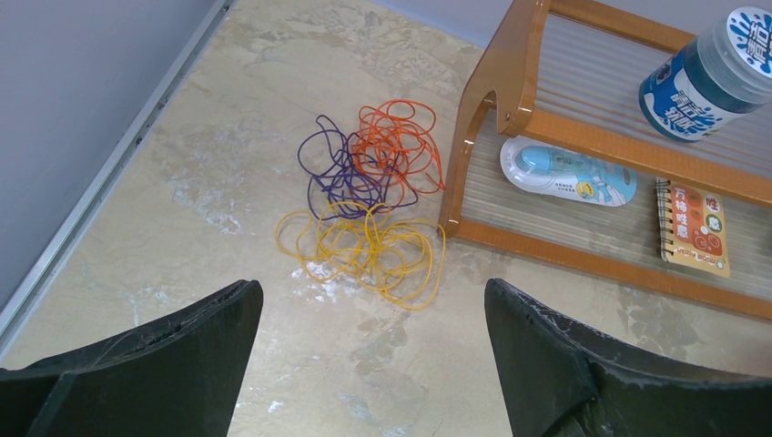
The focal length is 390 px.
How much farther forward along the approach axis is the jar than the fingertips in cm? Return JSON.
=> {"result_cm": 15.8}
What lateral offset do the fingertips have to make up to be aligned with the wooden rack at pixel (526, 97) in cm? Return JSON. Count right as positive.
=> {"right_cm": 10.0}
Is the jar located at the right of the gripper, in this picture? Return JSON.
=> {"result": true}
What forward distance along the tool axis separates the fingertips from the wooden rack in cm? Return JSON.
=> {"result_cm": 16.0}
